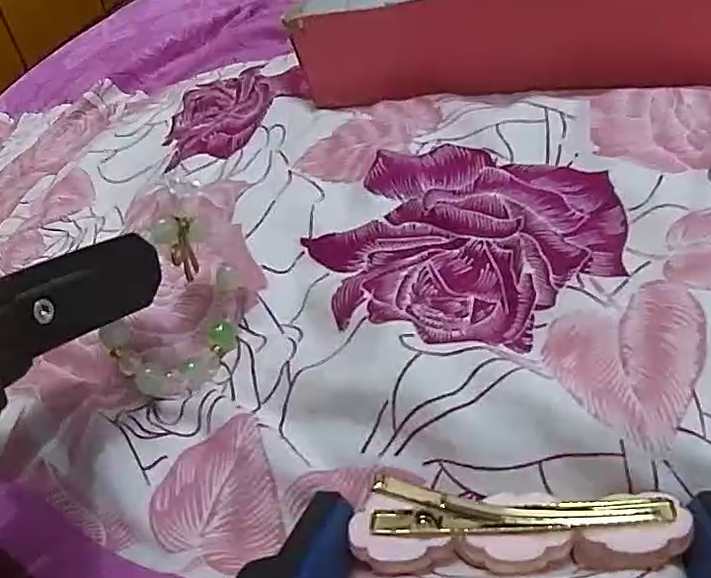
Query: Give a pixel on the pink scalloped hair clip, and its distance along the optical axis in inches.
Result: (514, 544), 3.6 inches
